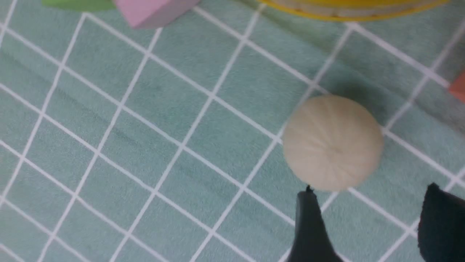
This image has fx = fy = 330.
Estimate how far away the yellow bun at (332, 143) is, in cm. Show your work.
Real span ~ 4.9 cm
Endpoints: (299, 108), (365, 179)
Span in the image = sqrt((365 - 299)**2 + (179 - 108)**2) = 97 px
Depth = focal length * real span / span in the image = 330 * 4.9 / 97 = 16.7 cm
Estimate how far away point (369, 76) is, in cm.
19.3
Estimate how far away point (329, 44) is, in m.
0.192
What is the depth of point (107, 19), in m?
0.212
